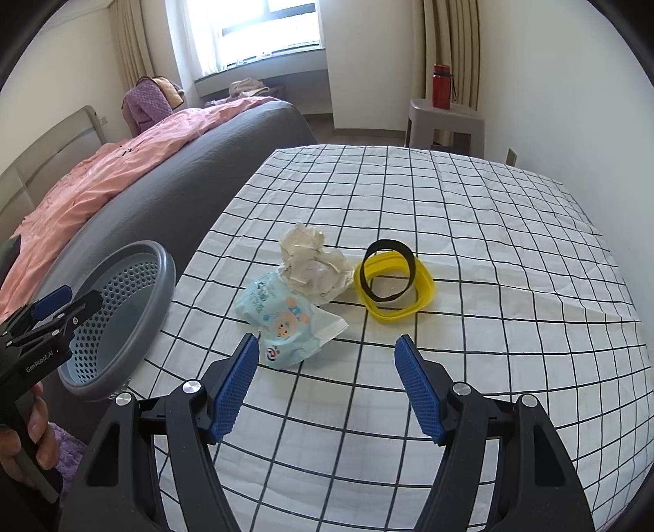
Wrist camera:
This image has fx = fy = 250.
(1) Quick one: tapping the white paper wrapper seen at (316, 274) to move it nearer the black grid seen at (532, 309). right or left side, as seen in the image?
(1) right (2) left
Solution: 2
(2) Suppose the black grid seen at (532, 309) moved straight down the image without any sideways drift. Would it end up in the left half of the frame?
(1) yes (2) no
Solution: 2
